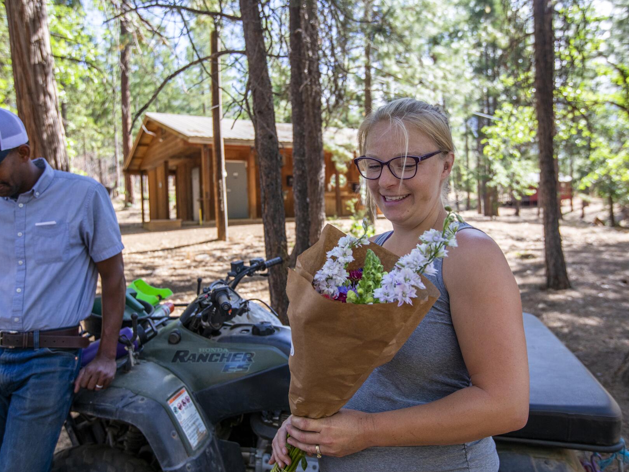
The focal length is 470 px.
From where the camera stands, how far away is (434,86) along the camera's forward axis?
36.9ft

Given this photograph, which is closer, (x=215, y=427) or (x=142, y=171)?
(x=215, y=427)

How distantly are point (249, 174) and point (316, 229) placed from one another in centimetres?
1175

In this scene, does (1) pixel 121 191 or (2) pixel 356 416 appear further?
(1) pixel 121 191

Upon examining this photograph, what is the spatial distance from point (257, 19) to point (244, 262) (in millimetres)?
2982

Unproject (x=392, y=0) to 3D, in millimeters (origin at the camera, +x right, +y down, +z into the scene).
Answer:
(1791, -5433, 10828)

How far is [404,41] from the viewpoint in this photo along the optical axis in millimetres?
9657

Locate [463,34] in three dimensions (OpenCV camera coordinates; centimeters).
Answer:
(772, -1040, 2426)

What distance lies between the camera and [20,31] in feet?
14.6

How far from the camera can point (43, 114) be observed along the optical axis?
179 inches

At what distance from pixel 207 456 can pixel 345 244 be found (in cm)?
141

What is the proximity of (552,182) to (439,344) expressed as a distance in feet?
24.8

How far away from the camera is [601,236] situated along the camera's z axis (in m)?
16.6

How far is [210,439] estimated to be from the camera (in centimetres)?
214

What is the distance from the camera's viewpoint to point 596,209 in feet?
105

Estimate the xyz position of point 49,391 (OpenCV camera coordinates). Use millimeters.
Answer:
(-1149, 671, 2038)

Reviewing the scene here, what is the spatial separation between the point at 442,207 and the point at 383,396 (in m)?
0.59

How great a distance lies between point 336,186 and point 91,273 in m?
17.9

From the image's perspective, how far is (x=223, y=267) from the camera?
373 inches

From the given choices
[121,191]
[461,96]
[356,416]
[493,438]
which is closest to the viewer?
[356,416]

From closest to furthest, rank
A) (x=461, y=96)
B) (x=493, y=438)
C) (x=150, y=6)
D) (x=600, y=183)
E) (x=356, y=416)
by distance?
1. (x=356, y=416)
2. (x=493, y=438)
3. (x=150, y=6)
4. (x=461, y=96)
5. (x=600, y=183)

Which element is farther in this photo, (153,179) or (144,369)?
(153,179)

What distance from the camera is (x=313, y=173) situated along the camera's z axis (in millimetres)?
7759
